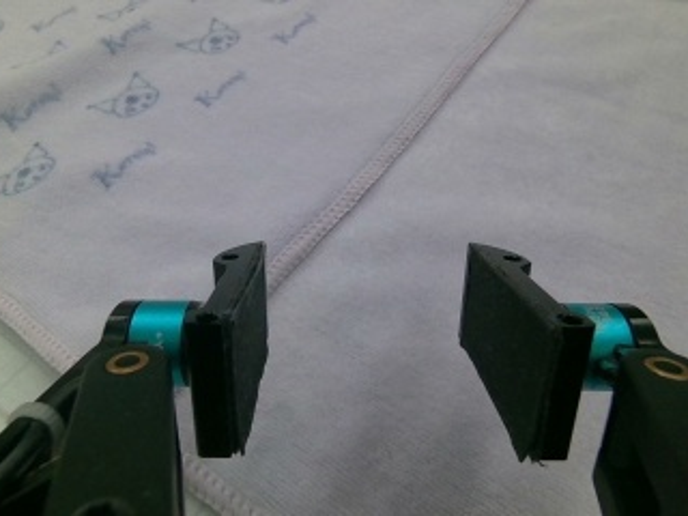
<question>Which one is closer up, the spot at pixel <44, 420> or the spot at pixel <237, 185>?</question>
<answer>the spot at pixel <44, 420></answer>
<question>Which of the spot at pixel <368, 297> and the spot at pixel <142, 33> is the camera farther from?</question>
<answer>the spot at pixel <142, 33></answer>
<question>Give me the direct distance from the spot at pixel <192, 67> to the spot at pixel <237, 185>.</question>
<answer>approx. 3.2 inches</answer>
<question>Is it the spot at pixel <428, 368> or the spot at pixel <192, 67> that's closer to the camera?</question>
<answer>the spot at pixel <428, 368></answer>
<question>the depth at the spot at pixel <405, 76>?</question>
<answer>approx. 8.4 inches</answer>
